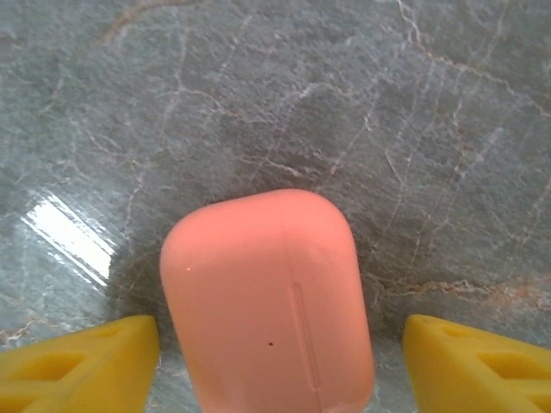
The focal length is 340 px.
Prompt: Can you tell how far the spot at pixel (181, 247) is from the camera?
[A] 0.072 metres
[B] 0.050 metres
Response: A

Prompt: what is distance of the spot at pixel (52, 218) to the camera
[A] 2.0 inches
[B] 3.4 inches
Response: B

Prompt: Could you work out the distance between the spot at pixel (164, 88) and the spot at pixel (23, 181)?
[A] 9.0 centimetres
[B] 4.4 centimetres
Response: B

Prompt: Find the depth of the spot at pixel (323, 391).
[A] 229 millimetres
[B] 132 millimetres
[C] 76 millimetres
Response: C

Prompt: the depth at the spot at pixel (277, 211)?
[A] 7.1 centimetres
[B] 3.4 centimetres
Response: A

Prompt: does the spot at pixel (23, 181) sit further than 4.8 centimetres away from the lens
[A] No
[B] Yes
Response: B

